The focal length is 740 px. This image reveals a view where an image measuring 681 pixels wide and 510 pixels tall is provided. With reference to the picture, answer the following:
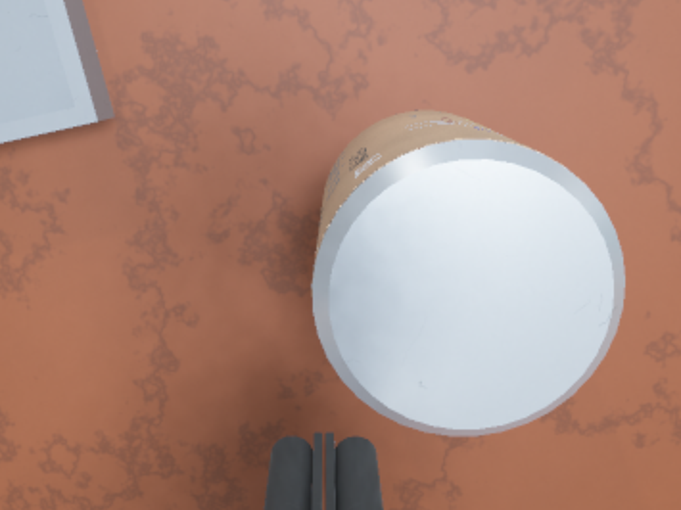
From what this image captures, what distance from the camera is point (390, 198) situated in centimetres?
16.7

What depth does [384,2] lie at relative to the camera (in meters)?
0.260

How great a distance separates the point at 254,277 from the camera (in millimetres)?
286

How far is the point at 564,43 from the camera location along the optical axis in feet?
0.866

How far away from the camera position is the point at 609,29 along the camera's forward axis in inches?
10.35

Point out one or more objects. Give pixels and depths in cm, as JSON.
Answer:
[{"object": "can", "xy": [461, 277], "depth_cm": 17.1}]
